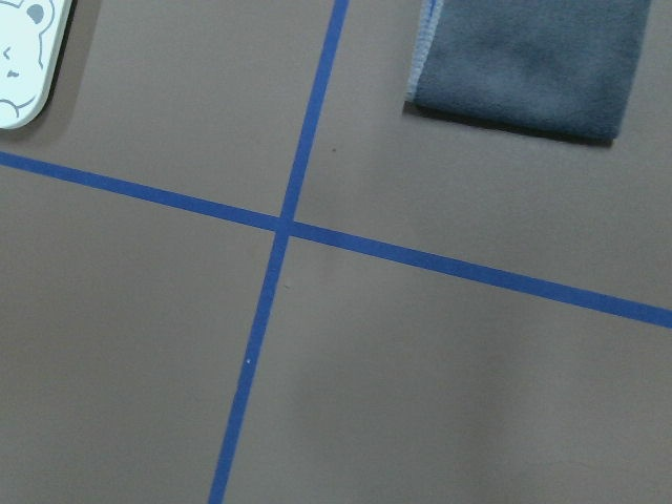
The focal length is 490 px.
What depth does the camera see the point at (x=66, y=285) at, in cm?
The depth is 35.7 cm.
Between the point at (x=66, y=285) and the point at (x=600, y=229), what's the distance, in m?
Approximately 0.361 m.
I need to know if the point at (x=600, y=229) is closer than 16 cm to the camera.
No
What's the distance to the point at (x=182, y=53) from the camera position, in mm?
I'd say 348 mm.
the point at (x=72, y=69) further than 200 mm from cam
Yes
